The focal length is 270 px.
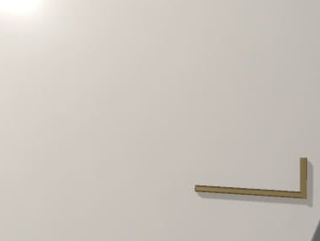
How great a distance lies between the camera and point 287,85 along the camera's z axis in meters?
0.180

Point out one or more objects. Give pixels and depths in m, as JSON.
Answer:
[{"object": "hex key", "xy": [262, 192], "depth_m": 0.165}]

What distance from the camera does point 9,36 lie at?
7.64 inches

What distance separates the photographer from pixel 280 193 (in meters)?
0.164

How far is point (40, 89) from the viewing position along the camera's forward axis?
186 millimetres

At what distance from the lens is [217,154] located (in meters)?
0.174

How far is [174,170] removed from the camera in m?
0.173

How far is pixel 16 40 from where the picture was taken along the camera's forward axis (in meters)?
0.193

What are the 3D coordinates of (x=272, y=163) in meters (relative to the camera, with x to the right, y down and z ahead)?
(0.070, 0.028, 0.171)

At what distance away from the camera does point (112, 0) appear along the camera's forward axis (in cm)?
19.6
